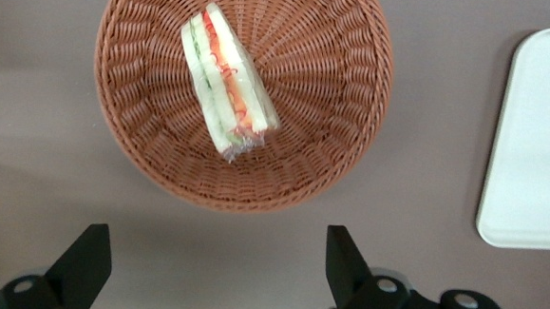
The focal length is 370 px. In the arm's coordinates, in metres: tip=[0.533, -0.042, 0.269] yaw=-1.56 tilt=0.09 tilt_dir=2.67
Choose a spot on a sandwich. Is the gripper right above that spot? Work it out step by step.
Sandwich: at (227, 84)
Spot straight below the gripper: (239, 135)
Gap right in the picture ≈ -0.012 m
Gap up in the picture ≈ 0.037 m
Picture right, in the arm's axes = (cos(yaw), sin(yaw)) = (cos(-1.56), sin(-1.56)) = (0.011, -1.000)
Picture up, in the arm's axes = (-sin(yaw), cos(yaw)) = (1.000, 0.011)
Move = gap right · picture right + gap up · picture up = -0.012 · (0.011, -1.000) + 0.037 · (1.000, 0.011) = (0.037, 0.012) m
Goal = tip + move = (0.533, -0.042) + (0.037, 0.012) = (0.570, -0.030) m
Length of the move = √(0.037² + 0.012²) = 0.039 m
Lined up (within 0.02 m)? 0.039 ≥ 0.02, so no
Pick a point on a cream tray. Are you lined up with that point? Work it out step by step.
Cream tray: at (523, 165)
Spot straight below the gripper: (239, 135)
Gap right in the picture ≈ 0.328 m
Gap up in the picture ≈ -0.079 m
Picture right, in the arm's axes = (cos(yaw), sin(yaw)) = (cos(-1.56), sin(-1.56)) = (0.011, -1.000)
Picture up, in the arm's axes = (-sin(yaw), cos(yaw)) = (1.000, 0.011)
Move = gap right · picture right + gap up · picture up = 0.328 · (0.011, -1.000) + (-0.079) · (1.000, 0.011) = (-0.075, -0.329) m
Goal = tip + move = (0.533, -0.042) + (-0.075, -0.329) = (0.458, -0.371) m
Length of the move = √((-0.075)² + (-0.329)²) = 0.337 m
Lined up (within 0.02 m)? 0.337 ≥ 0.02, so no
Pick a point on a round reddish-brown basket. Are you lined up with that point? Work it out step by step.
Round reddish-brown basket: at (136, 11)
Spot straight below the gripper: (239, 135)
Gap right in the picture ≈ -0.107 m
Gap up in the picture ≈ 0.100 m
Picture right, in the arm's axes = (cos(yaw), sin(yaw)) = (cos(-1.56), sin(-1.56)) = (0.011, -1.000)
Picture up, in the arm's axes = (-sin(yaw), cos(yaw)) = (1.000, 0.011)
Move = gap right · picture right + gap up · picture up = -0.107 · (0.011, -1.000) + 0.100 · (1.000, 0.011) = (0.099, 0.108) m
Goal = tip + move = (0.533, -0.042) + (0.099, 0.108) = (0.632, 0.066) m
Length of the move = √(0.099² + 0.108²) = 0.147 m
Lined up (within 0.02 m)? 0.147 ≥ 0.02, so no
